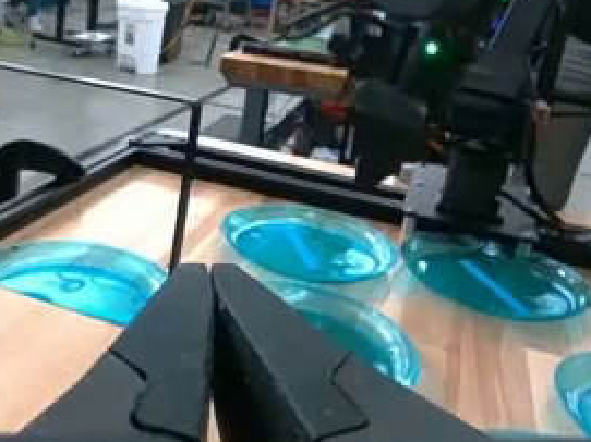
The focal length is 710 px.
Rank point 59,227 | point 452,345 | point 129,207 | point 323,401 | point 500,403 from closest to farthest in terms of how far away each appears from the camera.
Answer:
point 323,401
point 500,403
point 452,345
point 59,227
point 129,207

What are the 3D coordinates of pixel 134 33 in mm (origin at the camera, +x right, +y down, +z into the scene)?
(-1258, -1472, 5353)

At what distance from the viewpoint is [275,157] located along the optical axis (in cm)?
90.3

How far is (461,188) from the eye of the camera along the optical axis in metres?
0.753

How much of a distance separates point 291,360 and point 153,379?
0.049ft

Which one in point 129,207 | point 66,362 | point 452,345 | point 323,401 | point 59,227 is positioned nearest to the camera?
point 323,401

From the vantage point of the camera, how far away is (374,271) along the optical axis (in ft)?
2.135

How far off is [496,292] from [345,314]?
0.158 meters

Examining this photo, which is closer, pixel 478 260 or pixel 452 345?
pixel 452 345

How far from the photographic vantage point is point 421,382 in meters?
0.501

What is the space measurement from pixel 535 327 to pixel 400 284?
0.352ft

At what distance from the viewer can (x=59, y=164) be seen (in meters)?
0.679

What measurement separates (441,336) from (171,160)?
39.6cm

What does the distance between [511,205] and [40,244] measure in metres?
0.485

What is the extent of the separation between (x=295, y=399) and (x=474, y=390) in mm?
461

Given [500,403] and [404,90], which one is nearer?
[500,403]

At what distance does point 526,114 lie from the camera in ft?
2.327

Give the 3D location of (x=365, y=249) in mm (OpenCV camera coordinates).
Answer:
(61, 25, 692)

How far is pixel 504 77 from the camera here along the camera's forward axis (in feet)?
2.351

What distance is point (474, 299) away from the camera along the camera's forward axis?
63.5 centimetres

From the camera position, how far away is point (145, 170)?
818 millimetres

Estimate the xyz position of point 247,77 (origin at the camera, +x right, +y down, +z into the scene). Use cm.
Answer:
(-13.0, -38.4, 188.1)
